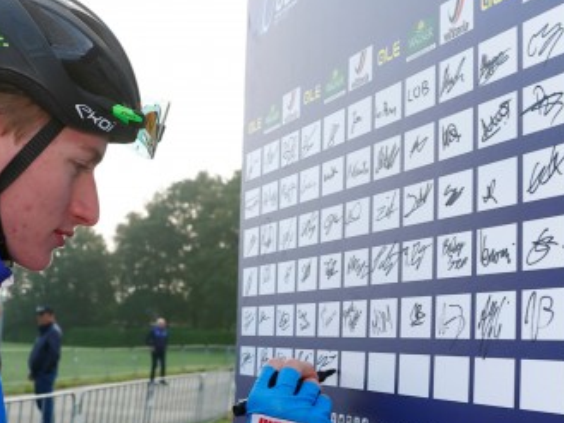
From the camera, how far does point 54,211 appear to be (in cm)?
172

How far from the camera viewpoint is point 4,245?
1723 millimetres

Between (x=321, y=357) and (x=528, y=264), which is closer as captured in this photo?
(x=528, y=264)

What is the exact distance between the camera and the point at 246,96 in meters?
3.51

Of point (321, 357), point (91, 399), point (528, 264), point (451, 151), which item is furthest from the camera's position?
point (91, 399)

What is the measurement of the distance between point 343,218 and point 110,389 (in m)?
8.54

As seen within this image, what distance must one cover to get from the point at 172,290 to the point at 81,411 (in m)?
66.6

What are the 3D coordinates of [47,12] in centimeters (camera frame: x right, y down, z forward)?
(-50, -42, 183)

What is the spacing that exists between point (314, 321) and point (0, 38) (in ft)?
4.55

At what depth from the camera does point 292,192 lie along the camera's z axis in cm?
298

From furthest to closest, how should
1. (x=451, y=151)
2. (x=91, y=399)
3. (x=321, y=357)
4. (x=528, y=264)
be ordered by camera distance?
(x=91, y=399) → (x=321, y=357) → (x=451, y=151) → (x=528, y=264)

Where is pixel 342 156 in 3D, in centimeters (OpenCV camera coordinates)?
(20, -17, 266)

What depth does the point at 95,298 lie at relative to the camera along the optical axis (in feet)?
261

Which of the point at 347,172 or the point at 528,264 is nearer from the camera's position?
the point at 528,264

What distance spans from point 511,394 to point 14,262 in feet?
3.75

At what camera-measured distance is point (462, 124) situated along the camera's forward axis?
81.1 inches

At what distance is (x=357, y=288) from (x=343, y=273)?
12 cm

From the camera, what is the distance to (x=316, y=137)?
2.85 m

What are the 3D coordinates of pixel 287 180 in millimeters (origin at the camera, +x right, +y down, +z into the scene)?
(23, -109, 3030)

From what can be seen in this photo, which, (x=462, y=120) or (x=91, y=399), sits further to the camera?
(x=91, y=399)

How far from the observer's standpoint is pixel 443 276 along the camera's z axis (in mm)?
2049

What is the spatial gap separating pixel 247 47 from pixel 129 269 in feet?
251

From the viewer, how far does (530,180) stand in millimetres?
1795
